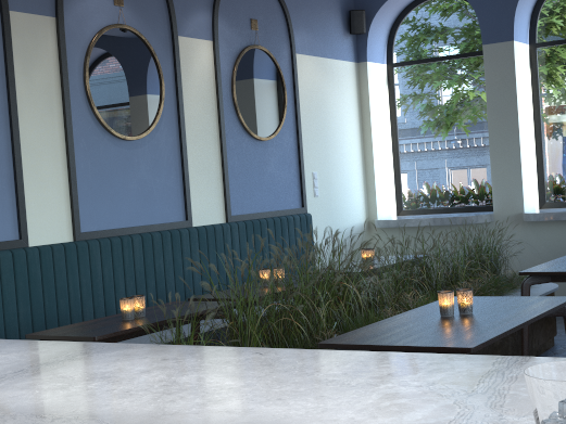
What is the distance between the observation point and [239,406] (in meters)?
1.47

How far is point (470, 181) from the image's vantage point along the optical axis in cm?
1020

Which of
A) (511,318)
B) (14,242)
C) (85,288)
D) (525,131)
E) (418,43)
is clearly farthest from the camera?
(418,43)

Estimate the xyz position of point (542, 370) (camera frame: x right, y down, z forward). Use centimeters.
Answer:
(30, 18, 111)

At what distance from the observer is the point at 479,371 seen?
5.21 feet

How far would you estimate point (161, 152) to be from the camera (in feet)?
24.5

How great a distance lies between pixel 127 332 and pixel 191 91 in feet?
10.8

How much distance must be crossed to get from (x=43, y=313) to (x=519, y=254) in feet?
16.5

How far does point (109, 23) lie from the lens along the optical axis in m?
7.04

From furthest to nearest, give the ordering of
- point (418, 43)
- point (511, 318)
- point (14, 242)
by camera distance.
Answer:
point (418, 43) → point (14, 242) → point (511, 318)

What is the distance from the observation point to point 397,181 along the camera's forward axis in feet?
34.9

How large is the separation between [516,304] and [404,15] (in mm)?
6260

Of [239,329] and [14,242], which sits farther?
[14,242]

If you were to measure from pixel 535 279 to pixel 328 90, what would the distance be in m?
4.02

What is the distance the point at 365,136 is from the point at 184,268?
11.3 feet

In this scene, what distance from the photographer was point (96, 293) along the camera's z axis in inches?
263

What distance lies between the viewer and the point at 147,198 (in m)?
7.30

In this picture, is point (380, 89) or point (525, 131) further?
point (380, 89)

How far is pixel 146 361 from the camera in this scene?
6.31ft

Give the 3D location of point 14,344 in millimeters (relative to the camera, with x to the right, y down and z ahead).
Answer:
(-636, 314, 2299)

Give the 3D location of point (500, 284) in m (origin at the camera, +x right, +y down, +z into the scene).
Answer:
(1.63, 0.55, 7.18)

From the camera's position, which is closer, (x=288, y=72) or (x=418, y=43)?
(x=288, y=72)

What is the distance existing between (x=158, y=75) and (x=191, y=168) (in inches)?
31.8
